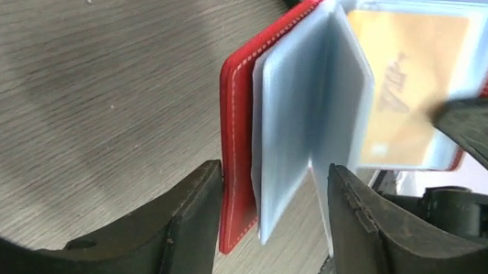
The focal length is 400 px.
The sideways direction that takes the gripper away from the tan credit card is left.
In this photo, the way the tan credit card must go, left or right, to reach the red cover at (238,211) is left.
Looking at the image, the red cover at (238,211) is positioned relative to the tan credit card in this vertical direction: down.
